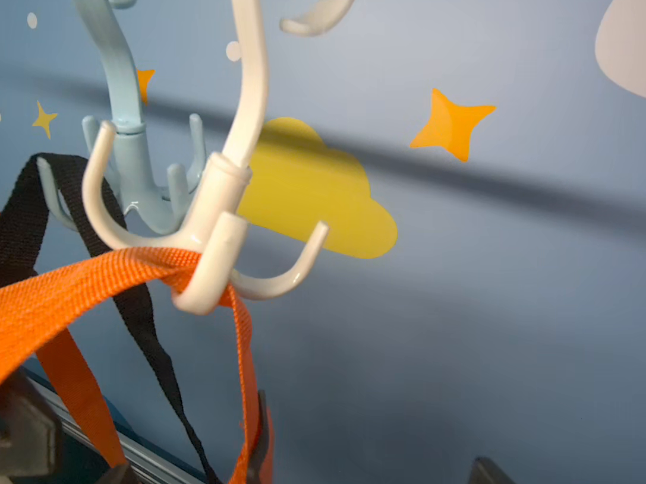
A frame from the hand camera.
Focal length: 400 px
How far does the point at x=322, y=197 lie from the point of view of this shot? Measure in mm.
489 mm.
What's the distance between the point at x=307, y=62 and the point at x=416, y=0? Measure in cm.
12.4 cm.
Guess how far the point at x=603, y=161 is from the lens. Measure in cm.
39.5 cm.
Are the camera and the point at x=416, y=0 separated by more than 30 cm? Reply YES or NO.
YES.
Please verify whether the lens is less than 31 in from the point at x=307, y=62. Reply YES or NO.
YES.
